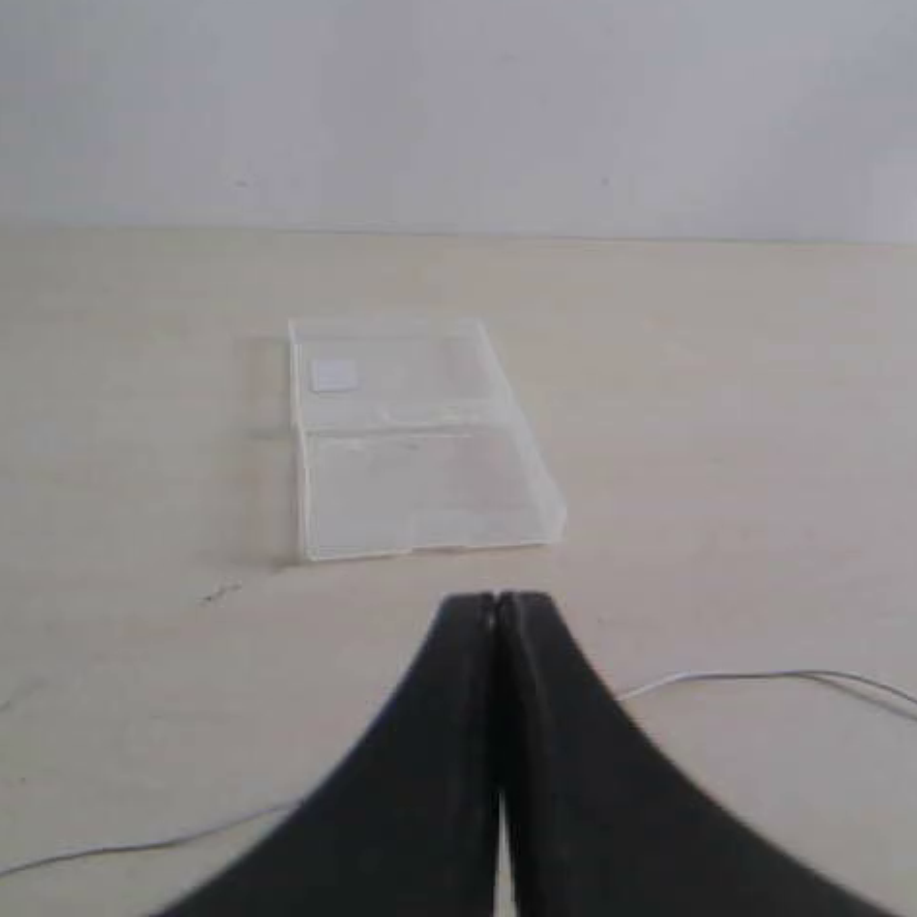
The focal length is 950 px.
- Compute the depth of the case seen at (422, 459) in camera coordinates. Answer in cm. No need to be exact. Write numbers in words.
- Forty-six centimetres
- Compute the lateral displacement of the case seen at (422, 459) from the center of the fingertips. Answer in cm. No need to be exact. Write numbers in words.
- Left: three centimetres
